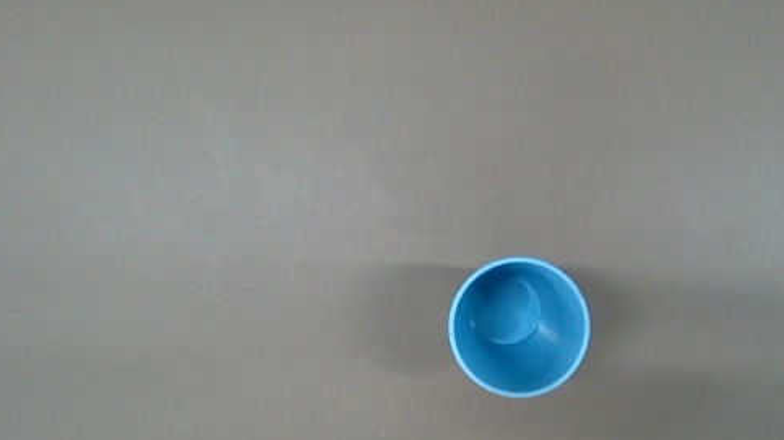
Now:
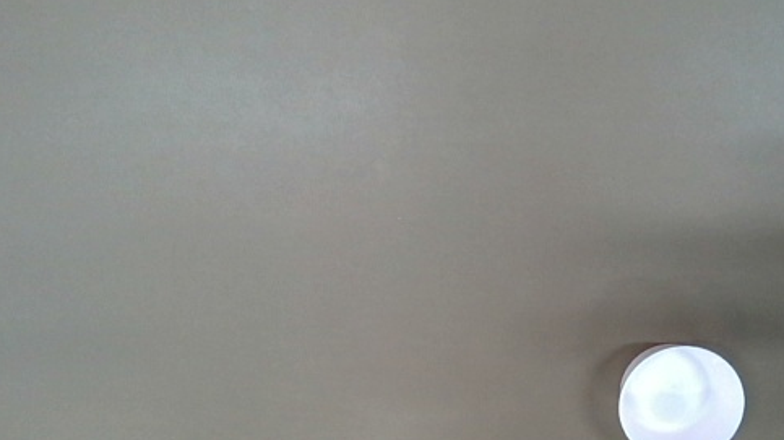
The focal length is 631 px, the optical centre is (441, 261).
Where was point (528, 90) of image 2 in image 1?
hidden
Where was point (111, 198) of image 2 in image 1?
[2, 381]
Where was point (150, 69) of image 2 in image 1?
[75, 219]
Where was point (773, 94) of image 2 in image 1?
out of view
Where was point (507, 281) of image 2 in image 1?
out of view
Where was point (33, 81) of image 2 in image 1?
out of view
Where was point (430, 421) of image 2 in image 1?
out of view
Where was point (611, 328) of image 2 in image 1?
out of view
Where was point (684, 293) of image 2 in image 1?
out of view
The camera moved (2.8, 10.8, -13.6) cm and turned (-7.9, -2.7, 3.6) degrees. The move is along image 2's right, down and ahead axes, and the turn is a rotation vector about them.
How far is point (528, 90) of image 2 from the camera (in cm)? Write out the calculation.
Same point in image 1: hidden, so can't triangulate
Depth ~ 59.6 cm
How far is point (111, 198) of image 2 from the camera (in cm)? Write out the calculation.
Same point in image 1: (2, 381)
Lens distortion: small
Without the rotation = (2, 381) rotated by (7.9, 2.7, -3.6) degrees = (58, 315)
Parallax in y = 315 - 198 = 117 px
Pixels from centre = 315 - 261 = 54 px
Depth = (focal length * move down - pixels from centre * move ahead) / parallax = (631 * 10.8 - 54 * (-13.6)) / 117 = (6814.8 - (-734.4)) / 117 = 7549.2 / 117 = 64.5 cm
